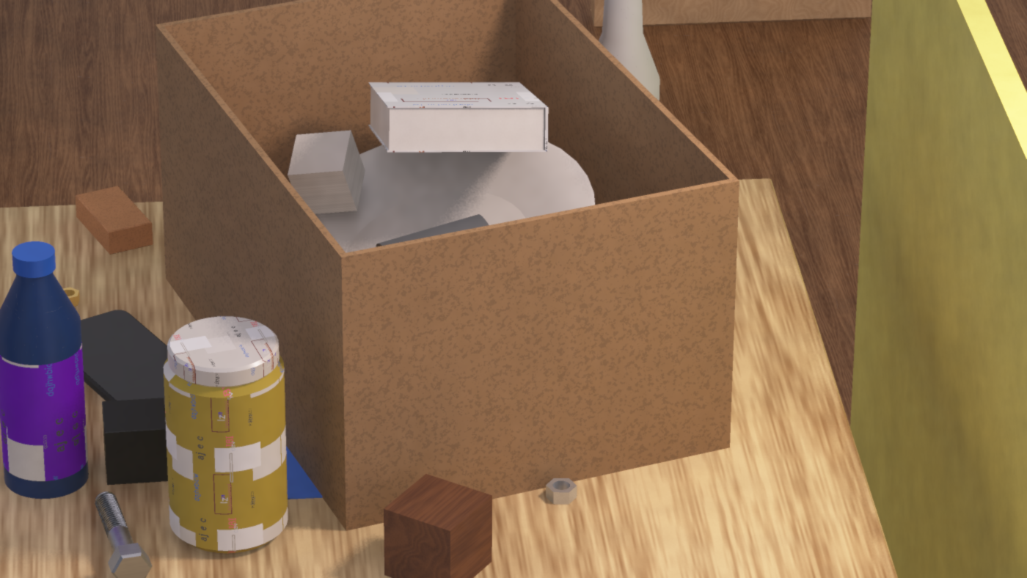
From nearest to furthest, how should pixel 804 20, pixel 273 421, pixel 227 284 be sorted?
pixel 273 421 < pixel 227 284 < pixel 804 20

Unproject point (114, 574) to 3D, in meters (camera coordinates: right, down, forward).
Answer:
(-0.276, 0.197, 2.844)

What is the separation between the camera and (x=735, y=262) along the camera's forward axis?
2.941 m

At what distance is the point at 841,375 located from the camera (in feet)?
15.330

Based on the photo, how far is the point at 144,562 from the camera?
9.333ft

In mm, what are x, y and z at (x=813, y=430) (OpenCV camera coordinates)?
(221, 105, 3038)

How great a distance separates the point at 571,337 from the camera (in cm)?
291.5

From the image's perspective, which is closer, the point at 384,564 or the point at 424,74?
the point at 384,564

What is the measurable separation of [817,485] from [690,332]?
145 mm

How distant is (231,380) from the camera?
110.85 inches

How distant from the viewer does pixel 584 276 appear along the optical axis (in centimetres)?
289.5

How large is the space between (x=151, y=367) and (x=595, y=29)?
2433 mm

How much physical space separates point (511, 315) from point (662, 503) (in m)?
0.184

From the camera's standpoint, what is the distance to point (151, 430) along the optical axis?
2949mm

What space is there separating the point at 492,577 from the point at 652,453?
0.191 meters

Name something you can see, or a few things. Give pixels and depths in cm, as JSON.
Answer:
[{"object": "bolt", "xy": [121, 540], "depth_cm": 286.4}]

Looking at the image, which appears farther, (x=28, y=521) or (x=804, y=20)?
(x=804, y=20)

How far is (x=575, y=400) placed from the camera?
9.650 ft
